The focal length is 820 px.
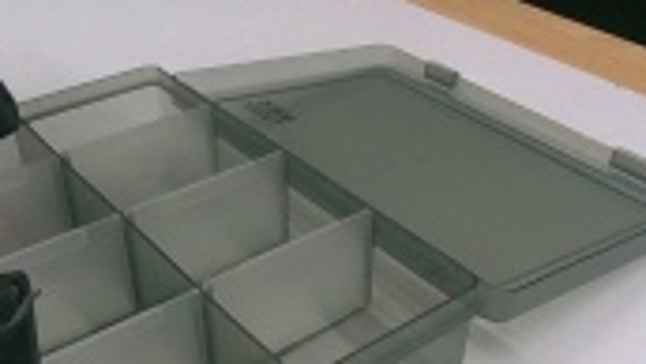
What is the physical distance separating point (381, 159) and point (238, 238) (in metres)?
0.094

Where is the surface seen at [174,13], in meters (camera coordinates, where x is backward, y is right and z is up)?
(-0.529, -0.093, 0.106)

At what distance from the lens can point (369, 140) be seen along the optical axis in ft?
1.258

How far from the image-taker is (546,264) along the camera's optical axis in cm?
30.5

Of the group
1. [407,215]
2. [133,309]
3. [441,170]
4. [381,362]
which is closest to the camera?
[381,362]

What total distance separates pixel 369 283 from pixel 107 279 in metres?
0.088

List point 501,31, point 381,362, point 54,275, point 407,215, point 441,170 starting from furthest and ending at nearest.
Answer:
point 501,31, point 441,170, point 407,215, point 54,275, point 381,362

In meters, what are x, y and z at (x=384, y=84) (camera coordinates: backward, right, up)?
(-0.433, 0.033, 0.050)

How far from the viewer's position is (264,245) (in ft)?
1.013

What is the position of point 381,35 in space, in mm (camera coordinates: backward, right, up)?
(-494, 35, 86)

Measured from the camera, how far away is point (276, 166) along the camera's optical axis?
0.297 meters

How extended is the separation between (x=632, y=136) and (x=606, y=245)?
0.361 feet

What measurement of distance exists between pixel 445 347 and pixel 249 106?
0.175 m

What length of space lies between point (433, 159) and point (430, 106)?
0.053m

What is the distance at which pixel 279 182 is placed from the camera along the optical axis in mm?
301

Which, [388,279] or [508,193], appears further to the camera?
[508,193]

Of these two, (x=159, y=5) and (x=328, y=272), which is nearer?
(x=328, y=272)

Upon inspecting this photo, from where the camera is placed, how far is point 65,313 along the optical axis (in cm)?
26.5

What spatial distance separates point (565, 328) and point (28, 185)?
0.639 feet

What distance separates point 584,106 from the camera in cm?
41.6

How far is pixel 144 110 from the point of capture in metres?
0.359

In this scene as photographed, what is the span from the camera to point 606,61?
0.499 meters
